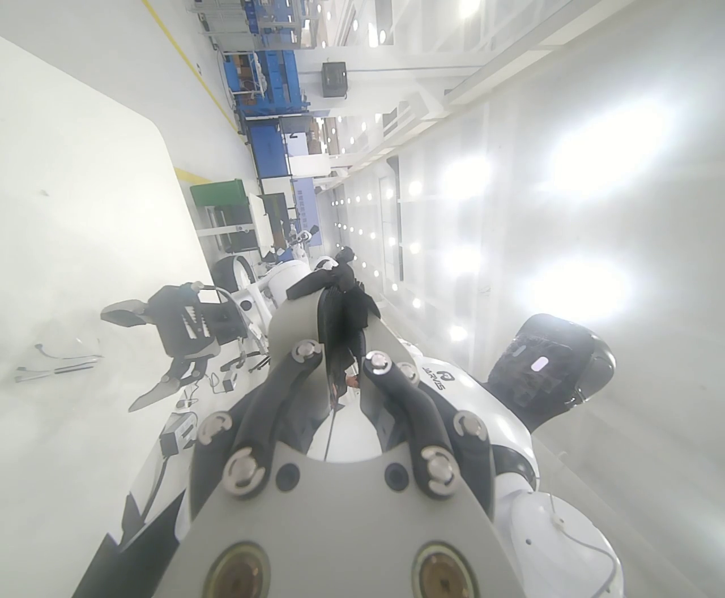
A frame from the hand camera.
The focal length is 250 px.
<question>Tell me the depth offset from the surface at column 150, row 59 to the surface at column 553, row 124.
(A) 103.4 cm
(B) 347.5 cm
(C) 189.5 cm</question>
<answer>C</answer>
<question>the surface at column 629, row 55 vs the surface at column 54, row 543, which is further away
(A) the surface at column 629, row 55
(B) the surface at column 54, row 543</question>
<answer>A</answer>
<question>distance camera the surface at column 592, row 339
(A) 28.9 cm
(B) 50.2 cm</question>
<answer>B</answer>
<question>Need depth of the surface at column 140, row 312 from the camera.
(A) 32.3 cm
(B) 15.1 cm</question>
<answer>A</answer>
